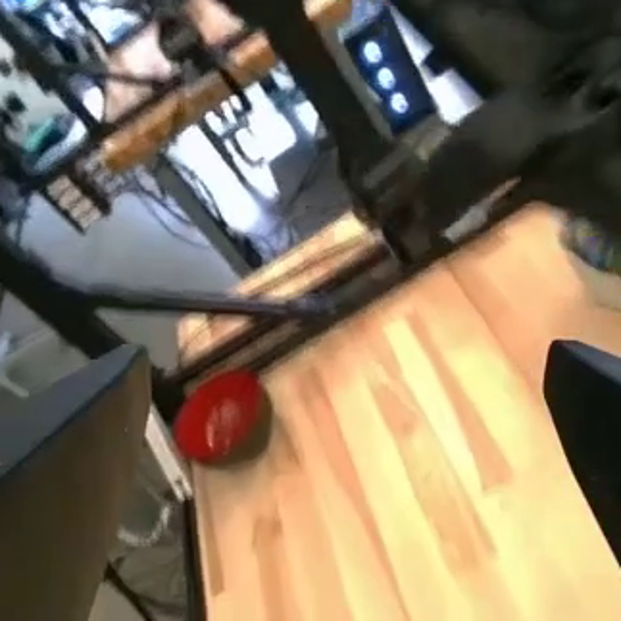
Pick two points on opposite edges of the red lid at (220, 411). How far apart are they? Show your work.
Real size ≈ 11.2 cm
Edge pixels: (182, 451), (256, 376)
Size in the image = √((256 - 182)² + (451 - 376)²) = 105 px
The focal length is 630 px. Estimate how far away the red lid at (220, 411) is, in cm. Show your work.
Depth = focal length × real size / size in the image = 630 × 11.2 / 105 = 67.2 cm
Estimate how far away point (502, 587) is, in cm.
47.6
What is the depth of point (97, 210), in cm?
184.8
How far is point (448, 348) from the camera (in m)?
0.66
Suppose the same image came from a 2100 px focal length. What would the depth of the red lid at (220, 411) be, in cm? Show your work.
Depth = focal length × real size / size in the image = 2100 × 11.2 / 105 = 224.0 cm
